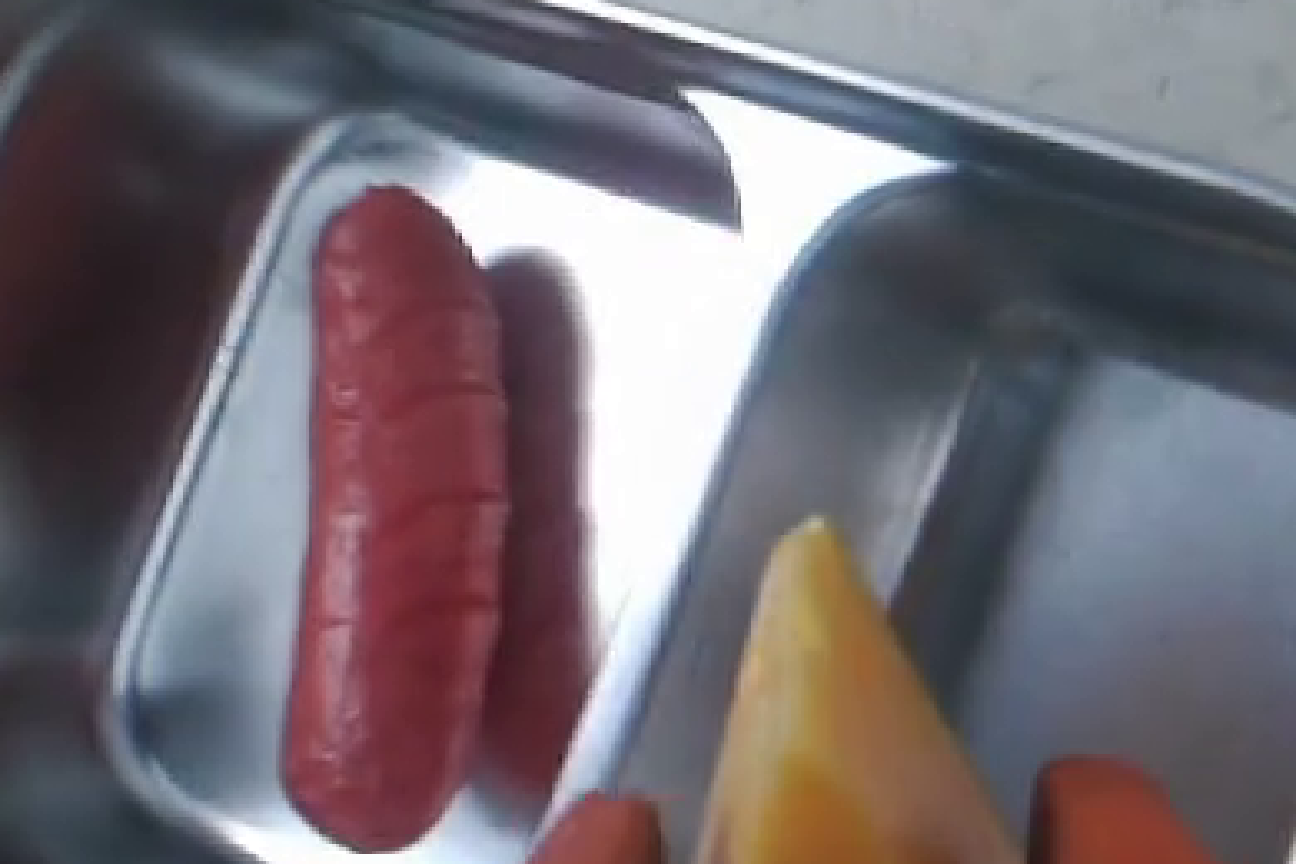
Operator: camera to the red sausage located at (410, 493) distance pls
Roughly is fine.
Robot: 9 inches, roughly.
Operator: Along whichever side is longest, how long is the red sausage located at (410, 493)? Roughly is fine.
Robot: That's around 4 inches.
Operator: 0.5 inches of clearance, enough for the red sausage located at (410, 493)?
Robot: nope
